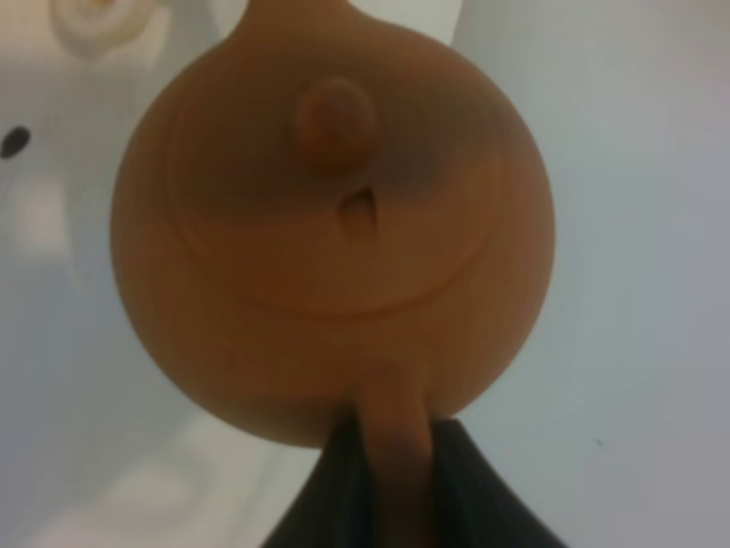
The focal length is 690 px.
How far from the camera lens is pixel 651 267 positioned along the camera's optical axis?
329 millimetres

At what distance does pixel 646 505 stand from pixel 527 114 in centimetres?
19.7

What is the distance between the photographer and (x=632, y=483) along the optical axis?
1.094ft

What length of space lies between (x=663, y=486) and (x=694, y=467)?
1.7cm

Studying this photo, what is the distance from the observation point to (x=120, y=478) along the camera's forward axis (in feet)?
0.773

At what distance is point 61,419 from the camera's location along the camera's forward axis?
20.9cm

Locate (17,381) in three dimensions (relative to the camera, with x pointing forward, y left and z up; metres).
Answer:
(0.193, 0.096, -0.029)

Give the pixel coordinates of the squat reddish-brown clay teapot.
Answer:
(332, 217)

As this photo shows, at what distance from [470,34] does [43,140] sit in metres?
0.244

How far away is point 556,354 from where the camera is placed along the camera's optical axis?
33.8cm

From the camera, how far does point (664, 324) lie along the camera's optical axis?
33.2cm

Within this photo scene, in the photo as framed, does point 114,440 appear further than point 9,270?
Yes

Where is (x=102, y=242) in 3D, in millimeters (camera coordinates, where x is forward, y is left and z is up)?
(204, 77, 9)

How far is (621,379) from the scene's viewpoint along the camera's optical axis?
1.090ft

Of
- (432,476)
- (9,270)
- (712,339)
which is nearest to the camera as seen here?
(432,476)

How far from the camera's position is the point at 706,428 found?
12.98 inches

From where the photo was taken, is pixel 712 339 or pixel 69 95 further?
pixel 712 339

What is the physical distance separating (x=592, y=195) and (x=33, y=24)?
250 millimetres
